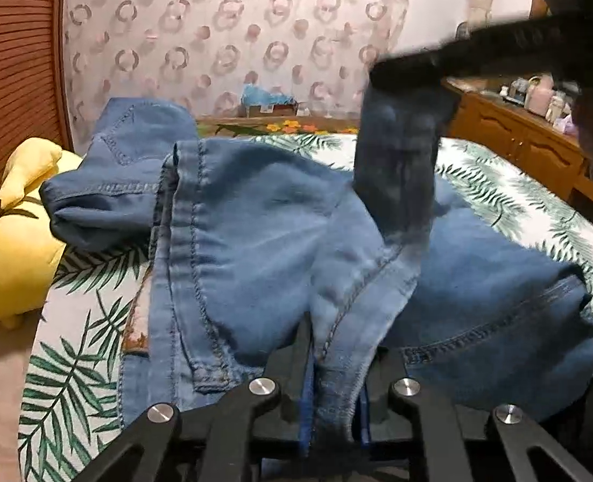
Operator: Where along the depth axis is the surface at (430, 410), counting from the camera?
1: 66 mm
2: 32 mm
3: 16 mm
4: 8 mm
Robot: 1
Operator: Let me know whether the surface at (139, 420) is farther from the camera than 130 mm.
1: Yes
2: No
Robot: 2
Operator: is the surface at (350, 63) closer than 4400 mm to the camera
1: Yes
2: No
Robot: 1
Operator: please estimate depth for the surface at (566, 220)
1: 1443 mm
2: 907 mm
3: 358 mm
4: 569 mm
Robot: 3
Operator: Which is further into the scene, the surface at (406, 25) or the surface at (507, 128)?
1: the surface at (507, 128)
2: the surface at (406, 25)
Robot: 2
